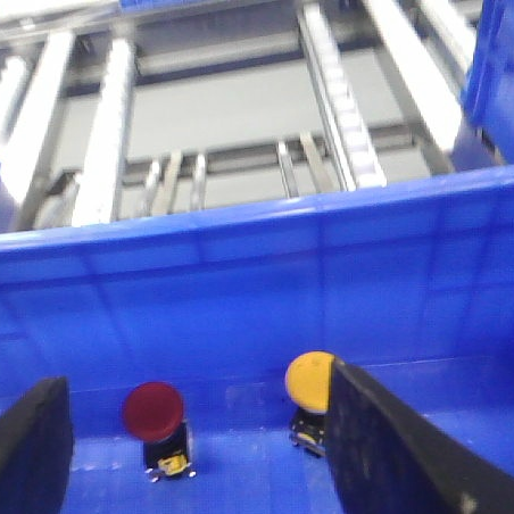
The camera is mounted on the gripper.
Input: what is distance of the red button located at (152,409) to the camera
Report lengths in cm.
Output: about 33.9 cm
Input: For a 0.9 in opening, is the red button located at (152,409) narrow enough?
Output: no
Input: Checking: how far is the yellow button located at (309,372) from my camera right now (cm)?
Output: about 33.4 cm
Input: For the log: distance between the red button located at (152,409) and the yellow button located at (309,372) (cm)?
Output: about 9.7 cm
